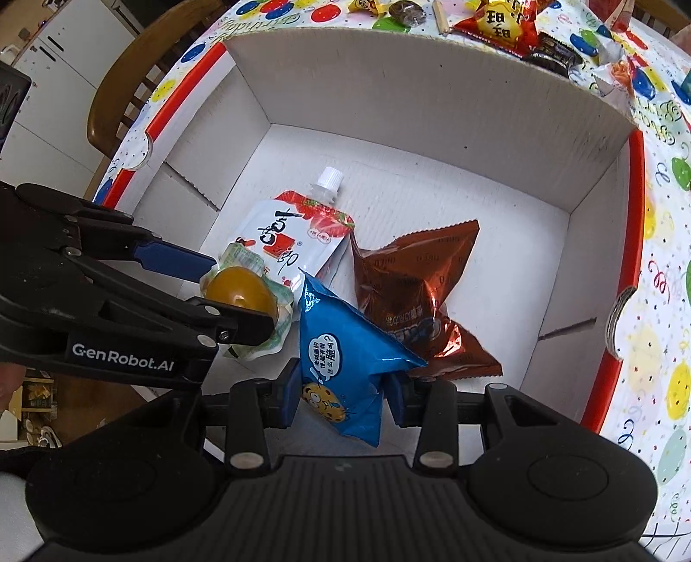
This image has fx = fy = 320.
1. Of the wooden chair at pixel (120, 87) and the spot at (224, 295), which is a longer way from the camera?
The wooden chair at pixel (120, 87) is the more distant one.
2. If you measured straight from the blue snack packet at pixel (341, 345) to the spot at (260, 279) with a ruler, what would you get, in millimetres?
About 76 millimetres.
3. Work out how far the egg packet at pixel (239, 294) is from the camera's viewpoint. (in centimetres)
It's 16.6 centimetres away.
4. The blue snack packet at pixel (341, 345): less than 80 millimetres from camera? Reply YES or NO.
NO
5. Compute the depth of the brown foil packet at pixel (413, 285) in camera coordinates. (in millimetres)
Around 160 millimetres.
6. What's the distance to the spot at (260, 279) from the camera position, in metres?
Looks like 0.178 metres.
